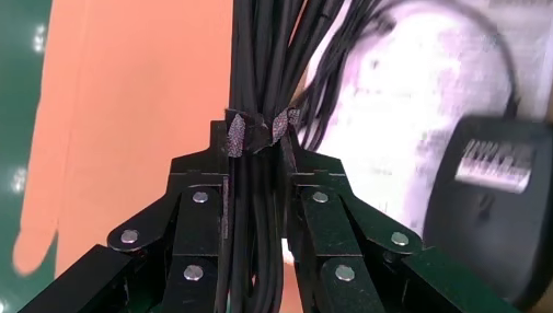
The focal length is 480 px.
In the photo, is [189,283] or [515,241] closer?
[189,283]

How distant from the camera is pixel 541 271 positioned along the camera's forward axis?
0.793 ft

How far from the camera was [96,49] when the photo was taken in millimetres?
435

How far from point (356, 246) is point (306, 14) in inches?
2.87

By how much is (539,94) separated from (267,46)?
172 mm

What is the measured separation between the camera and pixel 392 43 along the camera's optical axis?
11.45 inches

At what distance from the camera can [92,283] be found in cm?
9.1

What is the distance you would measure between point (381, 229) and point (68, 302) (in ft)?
0.229

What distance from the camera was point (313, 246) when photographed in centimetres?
10.5

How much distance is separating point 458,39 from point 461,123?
0.047m

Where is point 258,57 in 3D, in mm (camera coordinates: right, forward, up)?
(-6, 143, 30)

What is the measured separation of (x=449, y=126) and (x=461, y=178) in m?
0.031

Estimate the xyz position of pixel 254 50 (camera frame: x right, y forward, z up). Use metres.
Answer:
(-0.007, 0.143, 0.032)

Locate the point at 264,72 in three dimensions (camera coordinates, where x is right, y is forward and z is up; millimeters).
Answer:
(-4, 145, 26)

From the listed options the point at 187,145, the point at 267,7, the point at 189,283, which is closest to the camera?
the point at 189,283

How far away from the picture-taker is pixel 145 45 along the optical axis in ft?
1.309

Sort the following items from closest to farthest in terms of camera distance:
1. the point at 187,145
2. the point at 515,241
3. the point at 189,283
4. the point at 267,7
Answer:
the point at 189,283
the point at 267,7
the point at 515,241
the point at 187,145

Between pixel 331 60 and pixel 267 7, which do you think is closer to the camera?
pixel 267 7

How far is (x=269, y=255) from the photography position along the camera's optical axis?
0.154m

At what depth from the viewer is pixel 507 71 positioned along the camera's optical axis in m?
0.259

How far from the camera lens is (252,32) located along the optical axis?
0.142 metres

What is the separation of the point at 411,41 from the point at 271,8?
167 millimetres

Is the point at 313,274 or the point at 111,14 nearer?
the point at 313,274
